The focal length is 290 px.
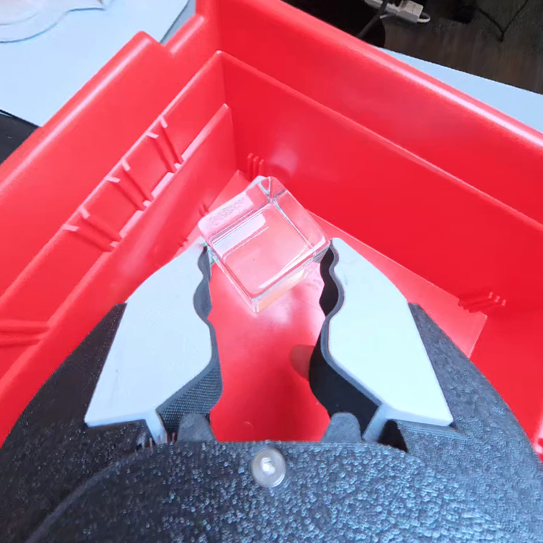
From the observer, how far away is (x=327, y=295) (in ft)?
0.347

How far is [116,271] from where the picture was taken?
137 mm

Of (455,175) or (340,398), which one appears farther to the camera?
(455,175)

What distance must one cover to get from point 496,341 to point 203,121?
0.193 metres

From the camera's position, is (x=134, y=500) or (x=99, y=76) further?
(x=99, y=76)

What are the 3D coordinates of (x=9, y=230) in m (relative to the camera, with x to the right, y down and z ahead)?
(-0.079, -0.012, 0.086)

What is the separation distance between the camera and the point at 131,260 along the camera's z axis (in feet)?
0.469

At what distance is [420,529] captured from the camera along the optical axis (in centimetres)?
4.4

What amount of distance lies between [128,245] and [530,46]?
170.1 cm

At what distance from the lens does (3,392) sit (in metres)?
0.114

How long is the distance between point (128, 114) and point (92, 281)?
7.1 cm

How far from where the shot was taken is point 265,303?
0.136 meters

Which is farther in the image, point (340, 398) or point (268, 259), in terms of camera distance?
point (268, 259)

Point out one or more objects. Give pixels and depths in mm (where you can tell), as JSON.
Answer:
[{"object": "white table", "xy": [47, 69], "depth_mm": 199}, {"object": "clear cube", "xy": [261, 244]}, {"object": "red bin", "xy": [390, 129], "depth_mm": 109}]

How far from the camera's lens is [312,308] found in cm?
17.5

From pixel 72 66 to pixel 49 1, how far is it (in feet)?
0.183

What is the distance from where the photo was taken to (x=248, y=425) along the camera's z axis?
0.527 feet

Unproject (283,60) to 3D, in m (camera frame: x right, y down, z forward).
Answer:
(0.004, -0.081, 0.109)
